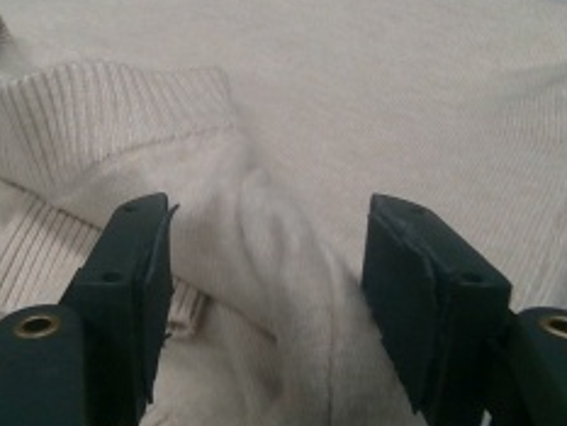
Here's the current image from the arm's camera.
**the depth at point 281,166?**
Approx. 0.214 meters.

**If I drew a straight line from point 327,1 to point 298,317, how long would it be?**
Approx. 0.255 meters.

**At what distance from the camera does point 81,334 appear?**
Approx. 0.067 meters.

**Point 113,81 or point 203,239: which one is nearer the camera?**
Point 203,239.

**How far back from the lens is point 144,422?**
Approx. 0.130 meters.

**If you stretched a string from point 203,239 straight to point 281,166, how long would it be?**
Approx. 0.071 meters.

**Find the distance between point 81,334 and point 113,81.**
Approx. 0.137 meters.

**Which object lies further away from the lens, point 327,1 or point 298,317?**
Point 327,1.

